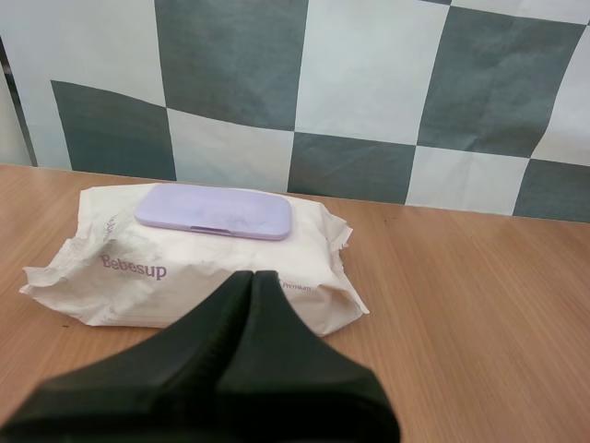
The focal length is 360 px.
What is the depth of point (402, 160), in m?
0.447
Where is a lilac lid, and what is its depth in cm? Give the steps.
Position in the image: (214, 209)
Opposite edges: (141, 201), (291, 219)
Apparent size = √((291 - 141)² + (219 - 201)²) = 151 px
True size ≈ 10.8 cm
Distance = focal length × true size / apparent size = 360 × 10.8 / 151 = 25.7 cm
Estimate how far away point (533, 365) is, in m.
0.276
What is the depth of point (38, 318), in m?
0.252
